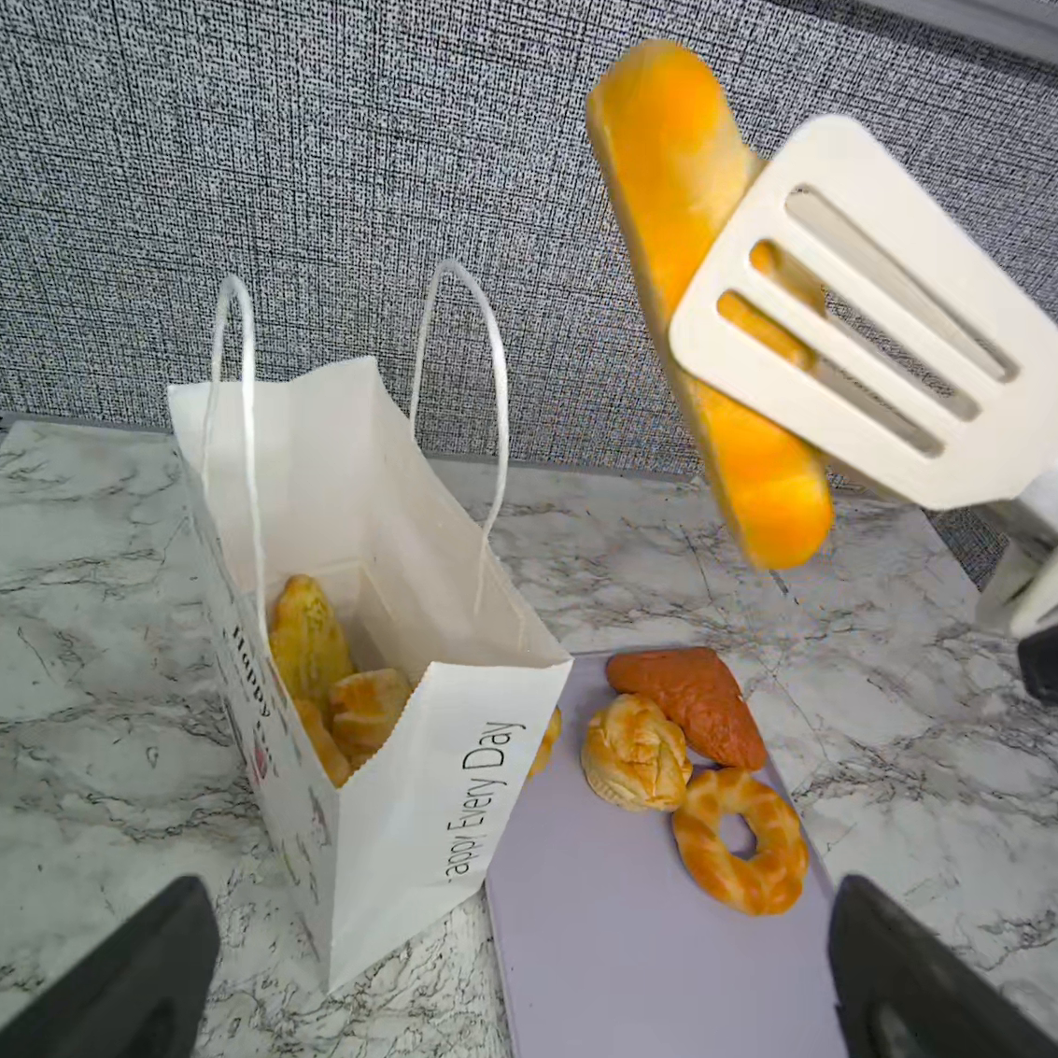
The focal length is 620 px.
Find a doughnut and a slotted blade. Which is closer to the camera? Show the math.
Doughnut: at (753, 883), depth ≈ 45.6 cm
Slotted blade: at (952, 420), depth ≈ 13.9 cm
Depths: 13.9 < 45.6
Answer: slotted blade
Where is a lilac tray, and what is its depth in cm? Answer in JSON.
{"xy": [666, 996], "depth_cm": 41.8}
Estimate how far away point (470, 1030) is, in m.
0.387
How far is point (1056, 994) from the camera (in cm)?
47.7
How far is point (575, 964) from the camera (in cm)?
42.0
